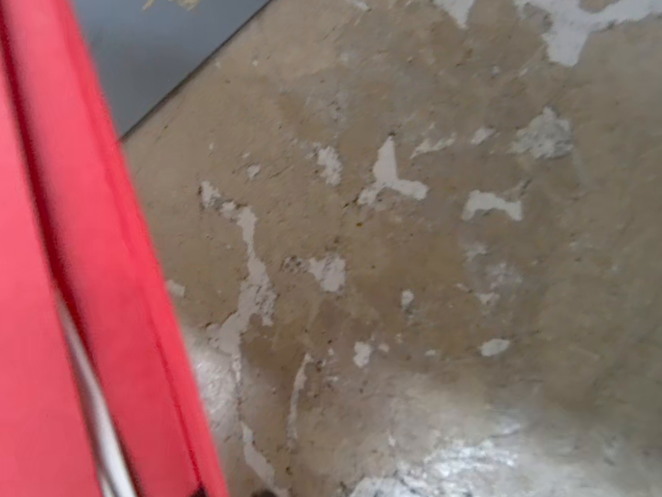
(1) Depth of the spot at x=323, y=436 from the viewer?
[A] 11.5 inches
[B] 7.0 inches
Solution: [B] 7.0 inches
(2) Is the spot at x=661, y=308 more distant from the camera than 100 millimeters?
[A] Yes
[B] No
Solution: [A] Yes
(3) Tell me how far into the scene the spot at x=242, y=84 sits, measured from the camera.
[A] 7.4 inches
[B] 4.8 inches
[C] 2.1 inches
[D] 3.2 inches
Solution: [A] 7.4 inches
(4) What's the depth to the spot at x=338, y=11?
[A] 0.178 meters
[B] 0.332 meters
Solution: [A] 0.178 meters
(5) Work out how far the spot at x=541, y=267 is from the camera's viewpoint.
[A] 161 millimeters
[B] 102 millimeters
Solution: [A] 161 millimeters
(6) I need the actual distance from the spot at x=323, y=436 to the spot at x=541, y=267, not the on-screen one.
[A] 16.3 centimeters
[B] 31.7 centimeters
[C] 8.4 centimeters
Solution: [C] 8.4 centimeters
